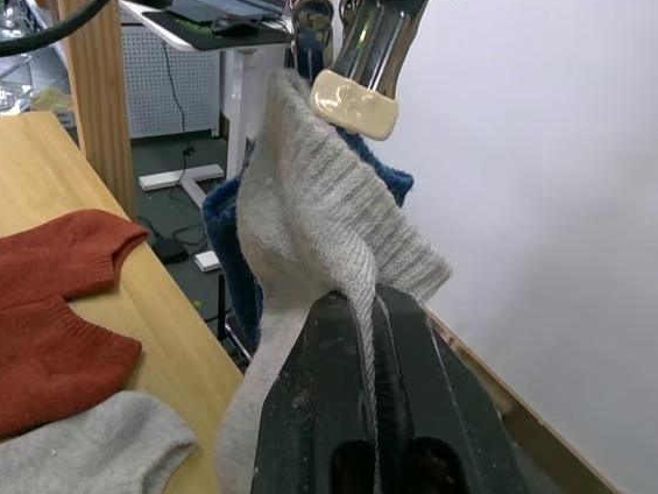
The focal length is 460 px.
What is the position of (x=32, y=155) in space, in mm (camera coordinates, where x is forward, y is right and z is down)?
(471, -314, -97)

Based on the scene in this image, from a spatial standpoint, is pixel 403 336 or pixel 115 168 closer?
pixel 403 336

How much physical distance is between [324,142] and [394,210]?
0.069ft

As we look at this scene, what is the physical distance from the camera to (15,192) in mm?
417

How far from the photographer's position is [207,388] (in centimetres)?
29.3

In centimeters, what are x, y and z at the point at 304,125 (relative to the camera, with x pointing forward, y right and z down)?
(10.0, -0.5, -2.7)

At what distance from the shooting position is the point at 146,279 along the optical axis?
0.356 metres

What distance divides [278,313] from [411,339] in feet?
0.167

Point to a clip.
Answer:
(356, 54)

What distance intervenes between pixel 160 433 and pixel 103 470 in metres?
0.032

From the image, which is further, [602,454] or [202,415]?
[602,454]

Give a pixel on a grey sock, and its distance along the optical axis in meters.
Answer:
(331, 241), 0.094 meters

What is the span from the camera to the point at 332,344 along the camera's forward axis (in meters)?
0.070

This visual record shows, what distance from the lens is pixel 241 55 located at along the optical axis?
1.047 meters

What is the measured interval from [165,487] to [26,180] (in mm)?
345

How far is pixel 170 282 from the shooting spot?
0.361 metres

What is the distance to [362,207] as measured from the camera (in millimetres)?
98

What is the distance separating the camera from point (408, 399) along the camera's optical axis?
2.46 inches
